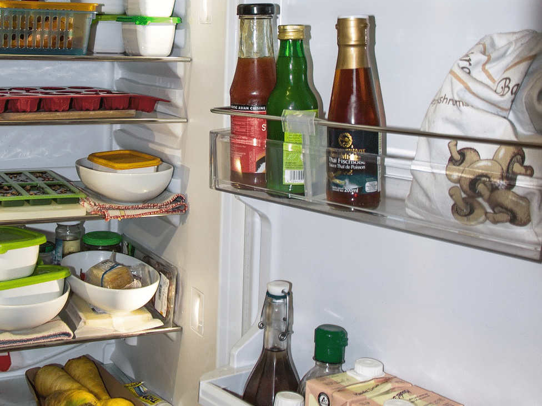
Question: Can you measure the ketchup bottle seen at (251, 92) to the gold capped bottle seen at (354, 111)? Roughly is fine. Answer in a sentence.
Answer: It comes to 18 cm.

Question: Can you measure the red silicone ice cube tray seen at (46, 99) to the green glass bottle seen at (282, 102)? Roughly is fine. Answer in a sentence.
Answer: It comes to 39 cm.

Question: Can you measure pixel (199, 118) to pixel (436, 319)? Roughly is fine. Answer in a sentence.
Answer: It comes to 52 cm.

Question: Can you measure pixel (524, 94) to pixel (169, 4)? Roughly is fine. Answer in a sentence.
Answer: It comes to 68 cm.

Question: the gold capped bottle seen at (354, 111) or pixel (199, 118) nearer to camera
Tell me briefly.
Answer: Should be the gold capped bottle seen at (354, 111).

Question: Would you say pixel (524, 94) lies more than 70 cm from where the camera is?
Answer: Yes

